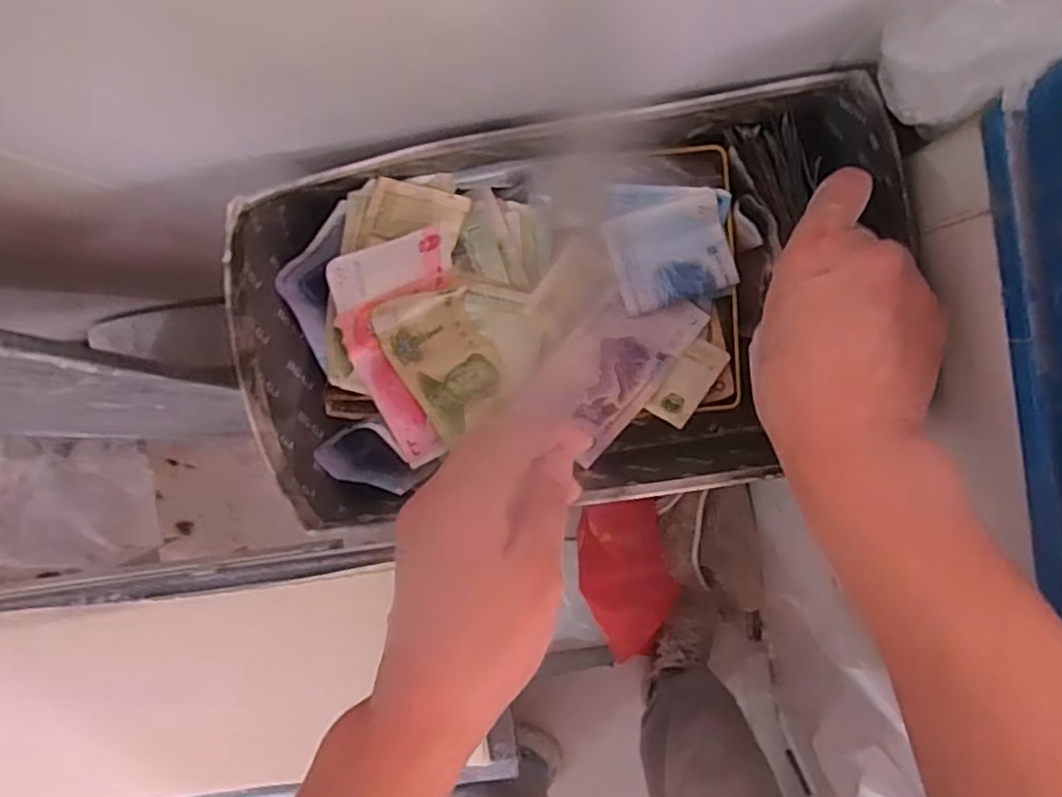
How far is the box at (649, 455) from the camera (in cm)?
40.7
